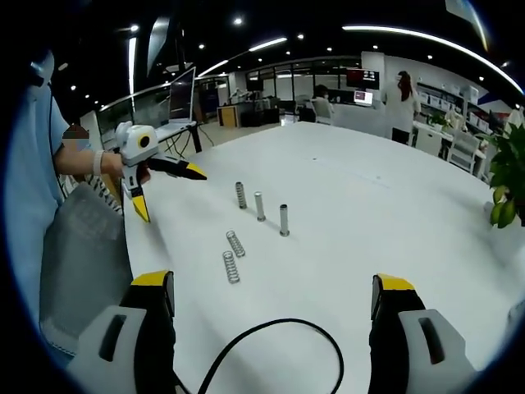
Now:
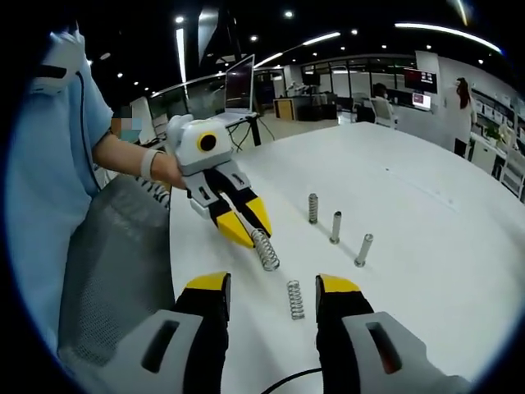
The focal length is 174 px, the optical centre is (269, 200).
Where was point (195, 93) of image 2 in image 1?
[142, 105]
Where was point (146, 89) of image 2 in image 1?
[96, 102]
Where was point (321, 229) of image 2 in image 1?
[250, 212]
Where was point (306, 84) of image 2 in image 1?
[249, 90]
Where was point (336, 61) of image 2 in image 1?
[281, 65]
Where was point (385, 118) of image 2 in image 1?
[325, 117]
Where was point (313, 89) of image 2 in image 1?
[257, 94]
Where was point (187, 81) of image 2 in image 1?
[135, 93]
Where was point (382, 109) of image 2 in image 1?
[322, 109]
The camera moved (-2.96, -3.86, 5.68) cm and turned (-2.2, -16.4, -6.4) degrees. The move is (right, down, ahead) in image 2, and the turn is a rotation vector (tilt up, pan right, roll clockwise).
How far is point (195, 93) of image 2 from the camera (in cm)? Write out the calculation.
In image 1: (142, 105)
Lens distortion: too large to triangulate
Depth by eye ≈ 454.2 cm
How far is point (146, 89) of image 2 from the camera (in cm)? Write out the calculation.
In image 1: (96, 102)
Lens distortion: too large to triangulate
Depth by eye ≈ 369.9 cm
